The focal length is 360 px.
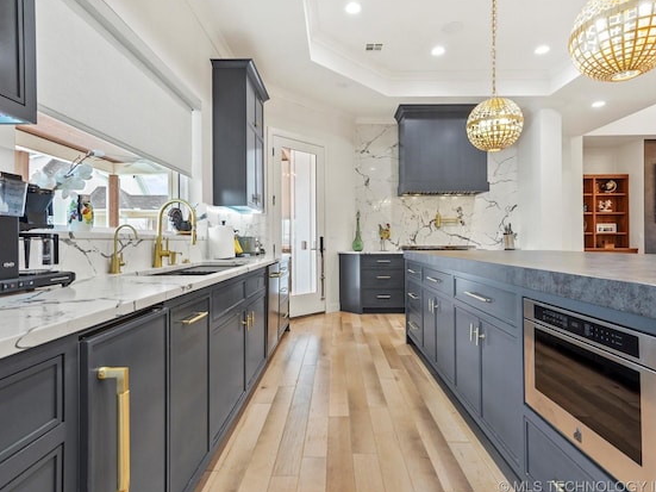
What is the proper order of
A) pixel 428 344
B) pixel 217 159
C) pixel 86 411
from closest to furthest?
1. pixel 86 411
2. pixel 428 344
3. pixel 217 159

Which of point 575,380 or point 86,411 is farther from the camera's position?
point 575,380

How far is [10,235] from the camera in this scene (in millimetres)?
1077

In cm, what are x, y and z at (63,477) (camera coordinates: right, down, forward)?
(-52, 46, 73)

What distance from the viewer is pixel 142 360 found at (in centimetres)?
103

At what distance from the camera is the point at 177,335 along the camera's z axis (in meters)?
1.27

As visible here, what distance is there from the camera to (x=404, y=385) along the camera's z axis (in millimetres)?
2629

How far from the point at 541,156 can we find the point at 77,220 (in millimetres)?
5489

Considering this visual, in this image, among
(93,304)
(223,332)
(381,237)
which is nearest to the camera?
(93,304)

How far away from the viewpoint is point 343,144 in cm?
553

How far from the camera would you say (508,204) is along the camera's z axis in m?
5.74

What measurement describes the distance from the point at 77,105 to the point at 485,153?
5.08 m

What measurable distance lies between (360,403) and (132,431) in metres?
1.63

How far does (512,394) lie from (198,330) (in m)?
1.29

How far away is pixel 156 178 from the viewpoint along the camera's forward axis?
109 inches

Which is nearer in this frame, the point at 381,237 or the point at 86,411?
the point at 86,411

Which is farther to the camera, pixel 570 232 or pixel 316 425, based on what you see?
pixel 570 232

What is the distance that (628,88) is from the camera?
4.40 m

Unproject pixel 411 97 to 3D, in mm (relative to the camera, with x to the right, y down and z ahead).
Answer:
(1143, -2033, 4943)

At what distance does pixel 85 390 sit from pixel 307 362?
2.49 meters

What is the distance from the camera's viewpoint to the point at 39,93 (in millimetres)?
1487

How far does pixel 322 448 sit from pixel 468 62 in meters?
4.67

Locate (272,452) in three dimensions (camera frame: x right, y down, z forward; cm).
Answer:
(-28, 102, 180)
